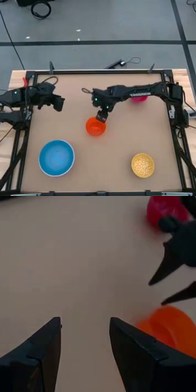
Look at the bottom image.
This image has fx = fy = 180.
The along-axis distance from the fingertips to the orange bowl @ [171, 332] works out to 16.8 cm.
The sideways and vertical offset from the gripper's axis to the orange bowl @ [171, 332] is 16.2 cm right and 10.8 cm down.
